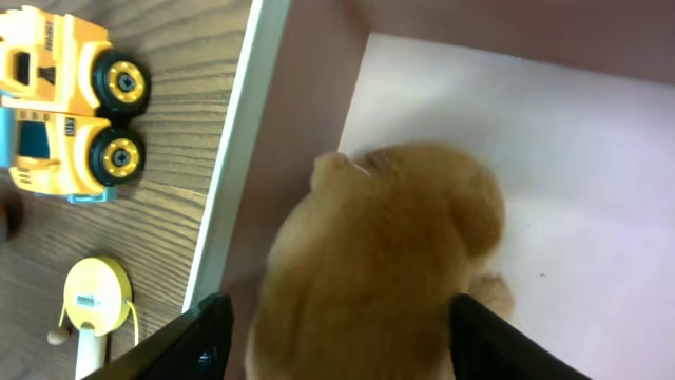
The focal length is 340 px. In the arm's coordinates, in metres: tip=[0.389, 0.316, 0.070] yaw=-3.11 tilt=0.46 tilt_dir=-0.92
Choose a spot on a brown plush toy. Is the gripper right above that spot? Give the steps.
Brown plush toy: at (390, 253)
Spot straight below the gripper: (333, 314)
Offset right in the picture: about 0.015 m
Offset up in the picture: about 0.018 m
Picture right, in the arm's axes = (cos(yaw), sin(yaw)) = (cos(-3.11), sin(-3.11)) = (-1.000, -0.032)
Picture up, in the arm's axes = (-sin(yaw), cos(yaw)) = (0.032, -1.000)
Move = offset right * picture right + offset up * picture up = 0.015 * (-1.000, -0.032) + 0.018 * (0.032, -1.000) = (-0.014, -0.018) m
Goal = tip + move = (0.389, 0.316) + (-0.014, -0.018) = (0.375, 0.298) m
Length of the move = sqrt((-0.014)^2 + (-0.018)^2) = 0.023 m
Lined up (within 0.02 m)? 0.023 >= 0.02, so no
